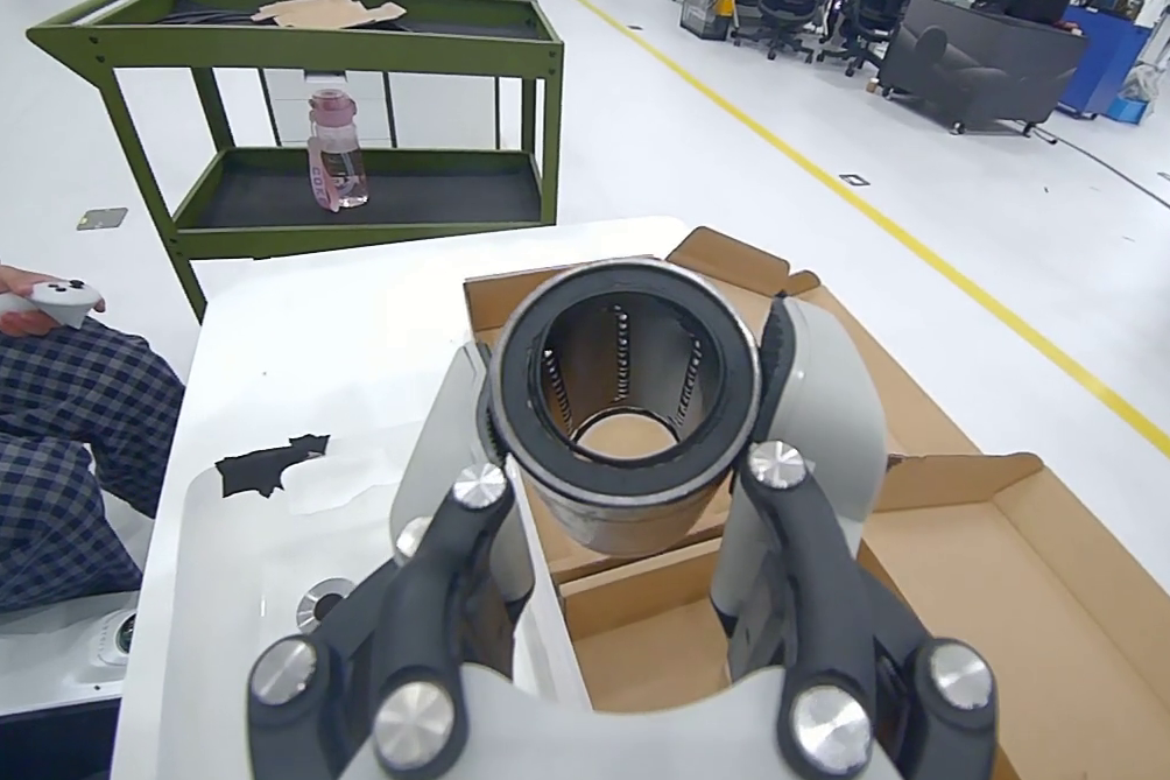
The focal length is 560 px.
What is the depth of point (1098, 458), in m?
1.386
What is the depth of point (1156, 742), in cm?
34.1
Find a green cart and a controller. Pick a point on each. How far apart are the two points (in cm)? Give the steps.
Green cart: pixel (249, 205), depth ≈ 105.5 cm
Controller: pixel (68, 303), depth ≈ 59.7 cm
Difference across the image ≈ 24.7 cm
Depth difference = 105.5 - 59.7 = 45.8 cm
Total distance = √(difference across the image² + depth difference²) = √(24.7² + 45.8²) = 52.0 cm
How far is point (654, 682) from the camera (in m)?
0.363
